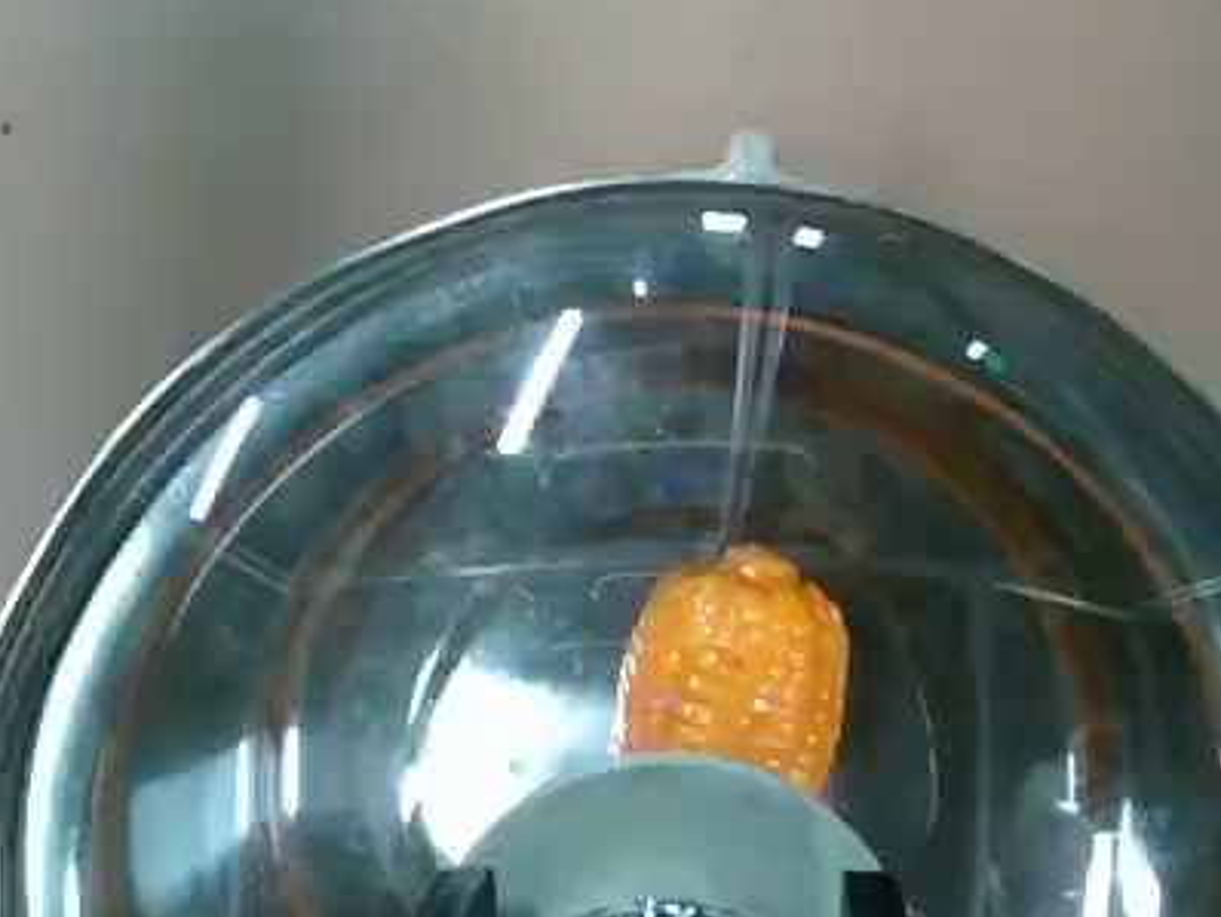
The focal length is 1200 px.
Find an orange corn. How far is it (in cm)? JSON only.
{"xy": [734, 673], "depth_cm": 25.4}
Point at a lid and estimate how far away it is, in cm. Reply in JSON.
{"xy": [323, 611], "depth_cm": 23.9}
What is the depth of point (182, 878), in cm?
22.3
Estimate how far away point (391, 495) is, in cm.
23.5
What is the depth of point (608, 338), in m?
0.23
